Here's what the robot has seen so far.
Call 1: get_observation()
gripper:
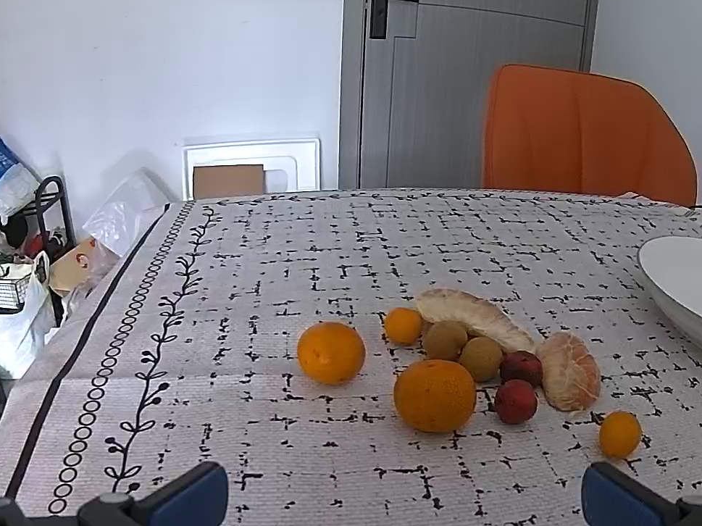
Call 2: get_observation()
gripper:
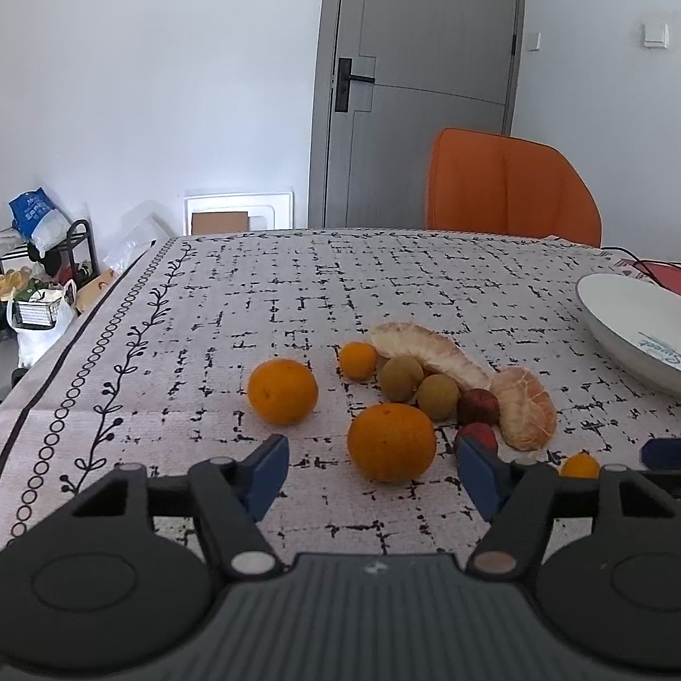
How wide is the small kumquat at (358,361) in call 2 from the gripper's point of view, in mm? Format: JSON {"answer_mm": 25}
